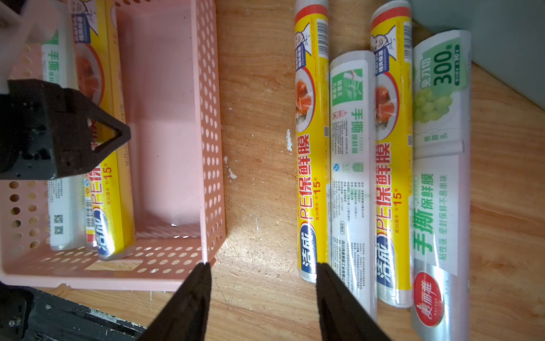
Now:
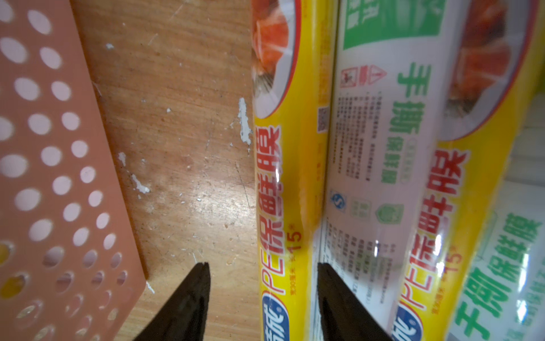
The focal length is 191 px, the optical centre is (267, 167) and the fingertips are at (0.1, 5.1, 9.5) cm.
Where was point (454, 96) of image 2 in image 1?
[380, 121]
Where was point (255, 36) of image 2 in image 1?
[298, 102]
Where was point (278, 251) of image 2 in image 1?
[309, 193]
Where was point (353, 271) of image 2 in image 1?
[346, 200]
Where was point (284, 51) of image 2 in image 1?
[309, 106]
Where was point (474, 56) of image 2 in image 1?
[382, 106]
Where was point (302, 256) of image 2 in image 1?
[321, 196]
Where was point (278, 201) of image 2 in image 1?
[309, 166]
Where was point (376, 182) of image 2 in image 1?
[350, 153]
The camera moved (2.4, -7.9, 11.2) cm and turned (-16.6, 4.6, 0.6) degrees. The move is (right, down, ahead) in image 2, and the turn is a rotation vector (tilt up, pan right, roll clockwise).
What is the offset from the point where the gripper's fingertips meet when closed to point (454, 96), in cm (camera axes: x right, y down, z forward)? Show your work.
In image 1: (380, 121)
Lens distortion: small
With the camera's turn undone = (380, 121) rotated by (16.6, -4.6, -0.6) degrees = (371, 59)
Disparity in x = 371 − 454 = -83 px
Pixels from centre = 371 − 267 = 104 px
Depth = (focal length × move right − pixels from centre × move ahead) / disparity = (191 × 2.4 − 104 × 11.2) / (-83) = (458.4 − 1164.8) / (-83) = -706.4 / (-83) = 8.5 cm
Right of the camera ≈ 8.3 cm
Down from the camera ≈ -2.9 cm
Offset = (right, down, depth) − fingertips = (8.3, -2.9, 8.5) − (0.1, 5.1, 9.5) = (8.2, -8.0, -1.0) cm
Between the fingers? no
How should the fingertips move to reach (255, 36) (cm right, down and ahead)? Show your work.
In image 1: (298, 102)
Lens distortion: small
With the camera's turn undone = (298, 102) rotated by (16.6, -4.6, -0.6) degrees = (285, 32)
Disparity in x = 285 − 255 = 30 px
Pixels from centre = 285 − 267 = 18 px
Depth = (focal length × move right − pixels from centre × move ahead) / disparity = (191 × 2.4 − 18 × 11.2) / 30 = (458.4 − 201.6) / 30 = 256.8 / 30 = 8.6 cm
Right of the camera ≈ -0.5 cm
Down from the camera ≈ -5.4 cm
Offset = (right, down, depth) − fingertips = (-0.5, -5.4, 8.6) − (0.1, 5.1, 9.5) = (-0.6, -10.5, -0.9) cm
Between the fingers? no
